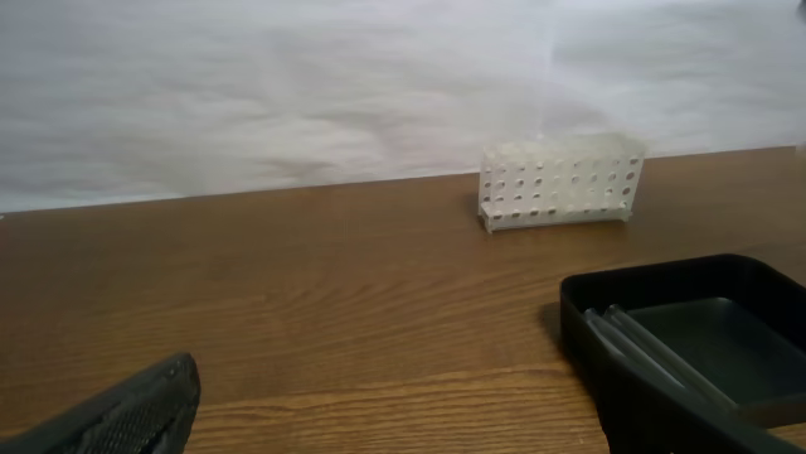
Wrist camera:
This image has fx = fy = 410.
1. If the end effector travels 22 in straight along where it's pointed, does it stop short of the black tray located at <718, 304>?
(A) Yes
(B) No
B
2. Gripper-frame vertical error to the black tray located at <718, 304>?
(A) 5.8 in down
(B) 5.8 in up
A
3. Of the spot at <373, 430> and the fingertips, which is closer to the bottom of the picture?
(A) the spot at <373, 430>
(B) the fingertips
A
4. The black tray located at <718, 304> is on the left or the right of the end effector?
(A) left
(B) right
B
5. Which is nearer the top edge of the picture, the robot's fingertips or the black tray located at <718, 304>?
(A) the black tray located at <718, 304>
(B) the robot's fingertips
A
